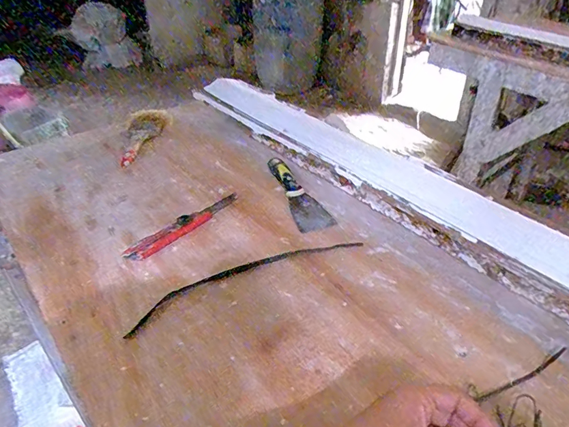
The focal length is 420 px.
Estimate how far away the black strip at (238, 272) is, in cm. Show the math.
Edge pixels: (124, 335), (359, 242)
Actual size parallel to the image plane ≈ 32.8 cm
Apparent size = √((359 - 124)² + (335 - 242)²) = 253 px
Distance from the camera = focal length × actual size / apparent size = 420 × 32.8 / 253 = 54.5 cm
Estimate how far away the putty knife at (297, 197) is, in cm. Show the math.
Edge pixels: (269, 159), (329, 227)
Actual size parallel to the image plane ≈ 14.7 cm
Apparent size = √((329 - 269)² + (227 - 159)²) = 91 px
Distance from the camera = focal length × actual size / apparent size = 420 × 14.7 / 91 = 67.8 cm
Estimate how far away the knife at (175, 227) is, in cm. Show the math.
Edge pixels: (127, 258), (236, 193)
Actual size parallel to the image plane ≈ 18.9 cm
Apparent size = √((236 - 127)² + (258 - 193)²) = 127 px
Distance from the camera = focal length × actual size / apparent size = 420 × 18.9 / 127 = 62.5 cm
